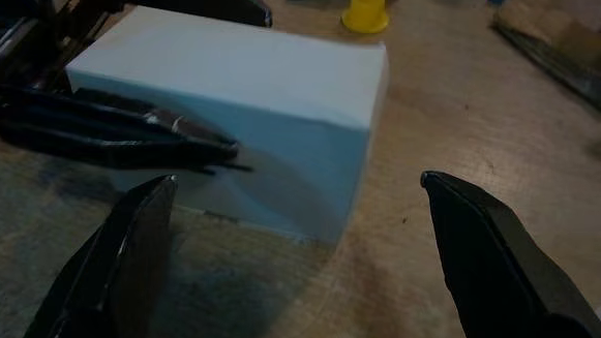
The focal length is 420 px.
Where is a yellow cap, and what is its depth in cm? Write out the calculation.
Pixel: (365, 9)
Endpoints: (343, 10), (386, 10)
Size in pixels = 386 - 343 = 43 px
Real size ≈ 2.6 cm
Distance = focal length · real size / size in pixels = 420 · 2.6 / 43 = 25.4 cm
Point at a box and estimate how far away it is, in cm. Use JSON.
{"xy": [249, 91], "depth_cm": 12.2}
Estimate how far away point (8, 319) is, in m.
0.14
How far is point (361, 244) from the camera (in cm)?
15.6
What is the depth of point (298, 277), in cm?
14.8
